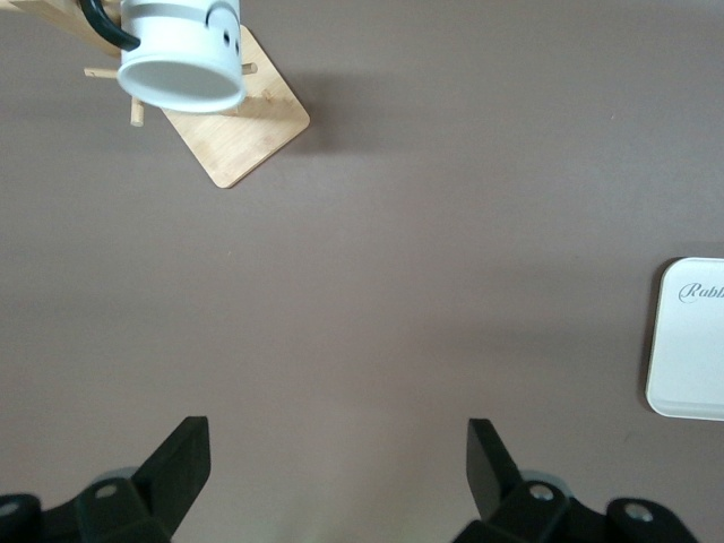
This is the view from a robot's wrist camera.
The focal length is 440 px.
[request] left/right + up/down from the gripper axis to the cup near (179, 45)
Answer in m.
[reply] left 0.119, then up 0.209
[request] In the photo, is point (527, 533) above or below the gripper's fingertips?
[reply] below
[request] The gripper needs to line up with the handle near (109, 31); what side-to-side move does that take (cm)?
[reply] left 16.0
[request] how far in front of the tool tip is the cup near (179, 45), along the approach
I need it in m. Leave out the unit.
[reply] 0.156
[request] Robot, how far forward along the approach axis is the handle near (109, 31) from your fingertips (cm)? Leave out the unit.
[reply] 14.3
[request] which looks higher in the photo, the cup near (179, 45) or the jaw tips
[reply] the cup near (179, 45)
